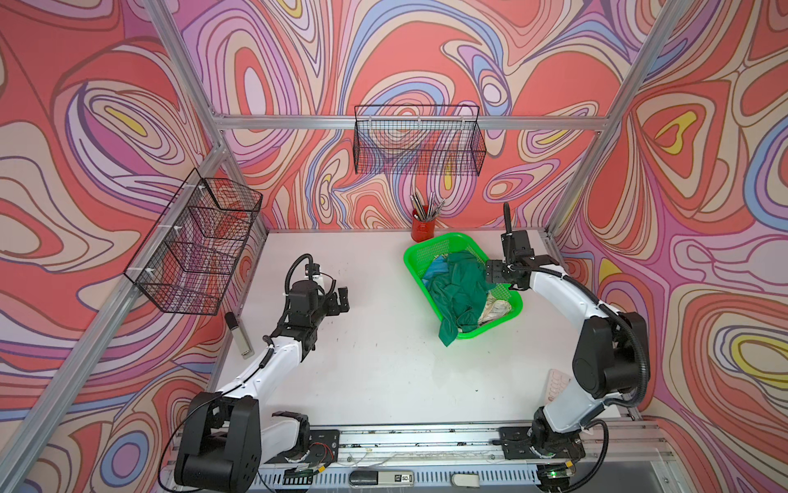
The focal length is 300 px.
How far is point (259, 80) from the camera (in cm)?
85.4
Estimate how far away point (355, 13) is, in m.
0.753
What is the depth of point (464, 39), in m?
0.797
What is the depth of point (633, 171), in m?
0.852
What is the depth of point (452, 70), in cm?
85.1
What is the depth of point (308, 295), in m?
0.670
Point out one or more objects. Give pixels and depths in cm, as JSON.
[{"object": "metal utensils in cup", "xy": [425, 213], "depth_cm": 118.1}]
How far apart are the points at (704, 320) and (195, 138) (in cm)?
134.9
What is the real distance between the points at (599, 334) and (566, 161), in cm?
79.4
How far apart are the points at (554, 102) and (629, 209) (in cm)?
38.9
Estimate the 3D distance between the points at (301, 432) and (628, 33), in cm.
126.6
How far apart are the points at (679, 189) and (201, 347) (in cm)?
131.3
